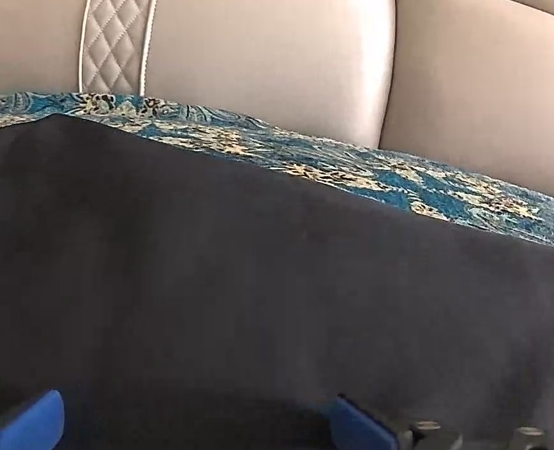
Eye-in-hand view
Depth reading at the point at x=492, y=148? Use a full sentence.
From the lens, the point at x=492, y=148 is about 53.7 centimeters away.

Where along the depth axis is the point at x=154, y=59, counting from the camera? Use a full sentence.
The point at x=154, y=59 appears at a camera distance of 51.8 centimeters.

distance from camera to the point at x=328, y=332? Use a full sentence.
From where the picture was taken, the point at x=328, y=332 is about 18.7 centimeters away.

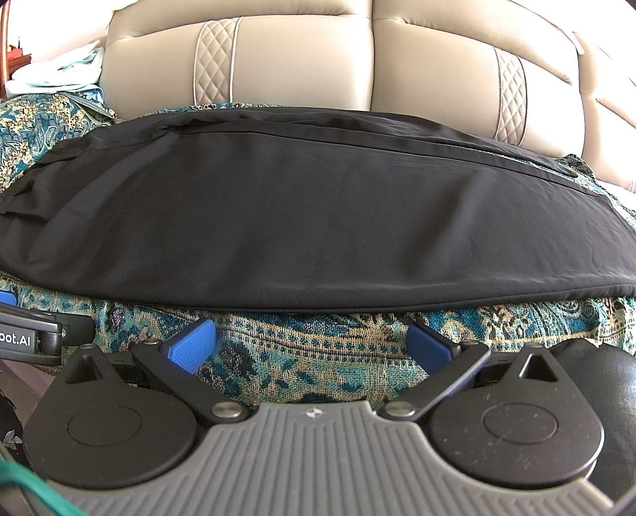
Depth reading at the point at x=147, y=226? Use a full sentence.
From the lens, the point at x=147, y=226 is about 19.0 centimeters away.

Where along the depth axis is the point at x=99, y=219, counting from the camera? Use a full sentence.
The point at x=99, y=219 appears at a camera distance of 19.5 centimeters.

distance from camera to the point at x=523, y=307? Use a full sentence.
From where the picture was taken, the point at x=523, y=307 is about 16.0 centimeters away.

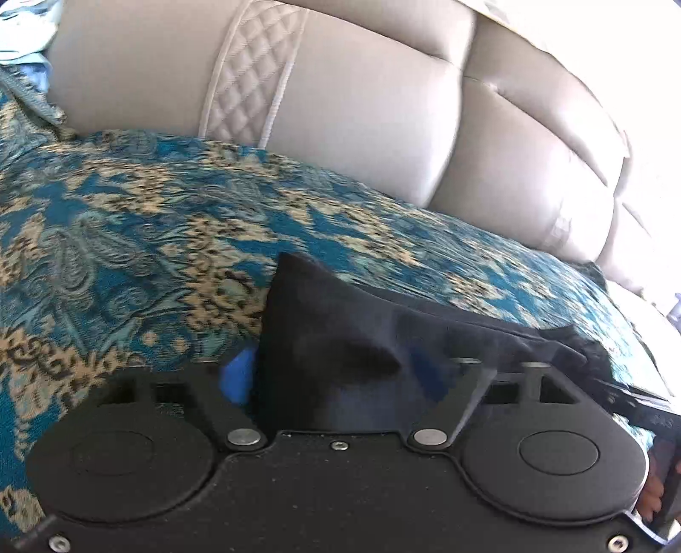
Depth reading at the point at x=92, y=355? Use a full sentence.
From the lens, the point at x=92, y=355 is about 11.7 centimeters away.

Where along the depth axis is the point at x=340, y=232, counting from the camera? Use a full sentence.
The point at x=340, y=232 appears at a camera distance of 27.4 centimeters.

distance from camera to the point at x=202, y=324? Use a full sentence.
From where the picture was taken, the point at x=202, y=324 is about 15.9 centimeters away.

